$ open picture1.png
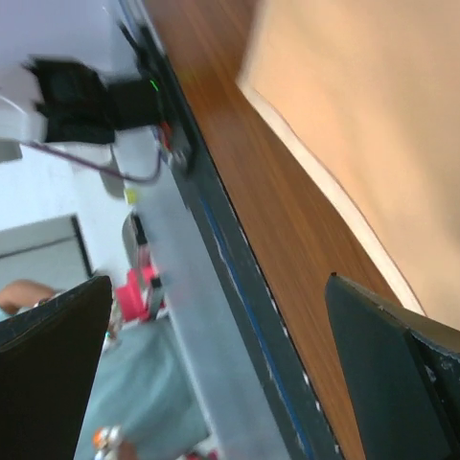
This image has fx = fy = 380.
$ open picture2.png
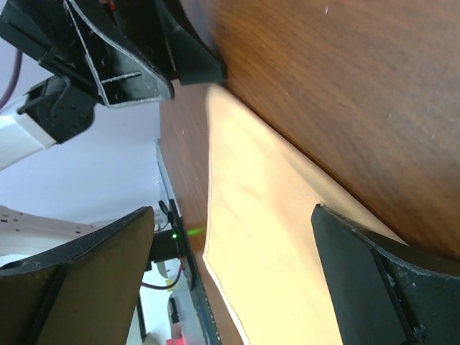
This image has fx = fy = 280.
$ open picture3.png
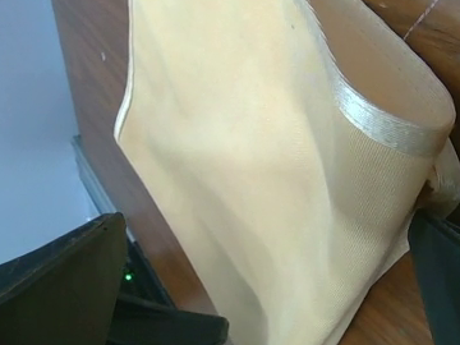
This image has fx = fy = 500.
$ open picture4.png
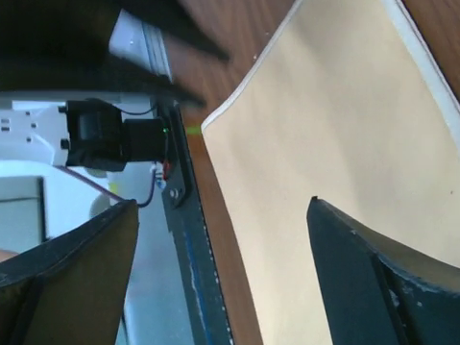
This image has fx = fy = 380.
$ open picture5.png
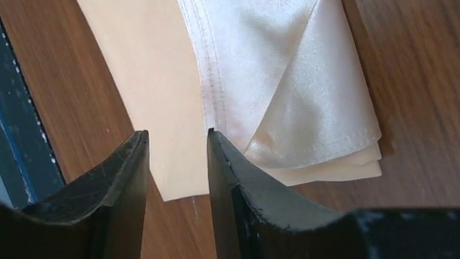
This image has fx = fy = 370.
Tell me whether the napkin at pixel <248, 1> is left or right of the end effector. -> right
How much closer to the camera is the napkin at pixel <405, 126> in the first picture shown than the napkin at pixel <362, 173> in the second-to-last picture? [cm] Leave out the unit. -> 7.5
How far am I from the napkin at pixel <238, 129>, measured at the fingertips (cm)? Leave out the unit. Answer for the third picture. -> 9.5
